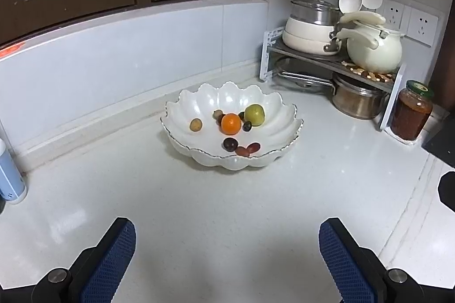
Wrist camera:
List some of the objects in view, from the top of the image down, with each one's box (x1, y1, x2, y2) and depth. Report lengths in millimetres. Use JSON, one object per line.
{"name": "white pot", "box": [338, 11, 404, 73], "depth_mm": 519}
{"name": "stainless steel pot", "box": [278, 72, 386, 120], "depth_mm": 653}
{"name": "glass jar", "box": [391, 80, 433, 141], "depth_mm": 548}
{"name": "white scalloped bowl", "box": [161, 82, 303, 171], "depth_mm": 592}
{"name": "green fruit", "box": [244, 104, 265, 127], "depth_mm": 588}
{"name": "orange fruit", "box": [220, 113, 242, 135], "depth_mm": 564}

